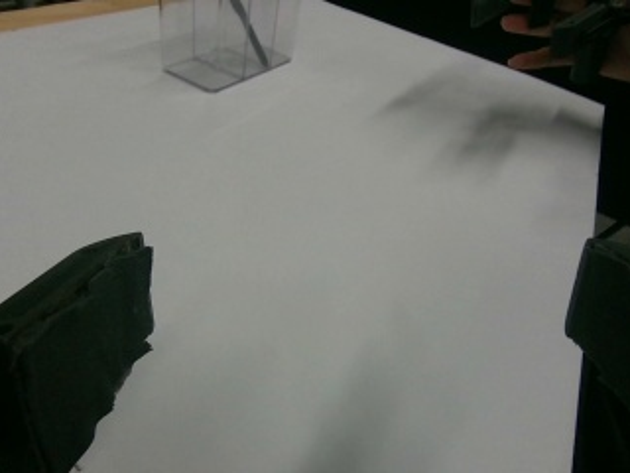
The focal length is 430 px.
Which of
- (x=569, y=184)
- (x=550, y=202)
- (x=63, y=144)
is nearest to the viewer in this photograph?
(x=63, y=144)

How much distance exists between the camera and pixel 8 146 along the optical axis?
0.26 m

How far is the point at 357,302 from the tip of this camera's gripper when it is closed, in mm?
112

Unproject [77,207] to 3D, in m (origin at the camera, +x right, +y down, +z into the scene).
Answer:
(-0.131, -0.016, 0.236)

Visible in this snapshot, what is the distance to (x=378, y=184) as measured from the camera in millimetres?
307

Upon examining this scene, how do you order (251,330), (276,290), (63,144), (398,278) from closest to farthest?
(251,330) < (276,290) < (398,278) < (63,144)

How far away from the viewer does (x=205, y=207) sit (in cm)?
25.5

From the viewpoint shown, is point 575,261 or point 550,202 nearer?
point 575,261

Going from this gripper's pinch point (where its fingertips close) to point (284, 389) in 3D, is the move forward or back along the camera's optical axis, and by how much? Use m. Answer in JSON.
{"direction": "forward", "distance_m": 0.066}

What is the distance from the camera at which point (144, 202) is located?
0.25m

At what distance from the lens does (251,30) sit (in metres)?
0.37

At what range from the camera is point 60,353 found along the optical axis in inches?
2.42

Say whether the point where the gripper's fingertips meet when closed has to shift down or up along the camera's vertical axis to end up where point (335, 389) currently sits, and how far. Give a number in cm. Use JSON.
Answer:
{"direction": "down", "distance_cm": 5.8}

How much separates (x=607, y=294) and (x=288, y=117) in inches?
12.08

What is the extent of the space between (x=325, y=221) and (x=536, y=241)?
0.486ft

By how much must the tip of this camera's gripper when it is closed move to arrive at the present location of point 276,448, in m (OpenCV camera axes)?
(-0.025, 0.073, 0.048)

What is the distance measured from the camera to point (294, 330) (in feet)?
0.66

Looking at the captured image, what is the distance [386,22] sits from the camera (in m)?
0.67

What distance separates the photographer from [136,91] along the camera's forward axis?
342mm

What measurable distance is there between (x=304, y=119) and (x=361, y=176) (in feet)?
0.27

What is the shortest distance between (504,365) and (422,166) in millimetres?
173

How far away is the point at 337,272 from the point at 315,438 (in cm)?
9.1

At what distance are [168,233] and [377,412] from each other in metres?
0.14

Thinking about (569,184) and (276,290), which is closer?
(276,290)

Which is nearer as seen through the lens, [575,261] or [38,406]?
[38,406]

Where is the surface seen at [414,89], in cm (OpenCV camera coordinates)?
(10.5, -15.5, 44.9)

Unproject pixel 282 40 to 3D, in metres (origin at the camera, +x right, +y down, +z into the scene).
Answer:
(-0.031, -0.191, 0.416)
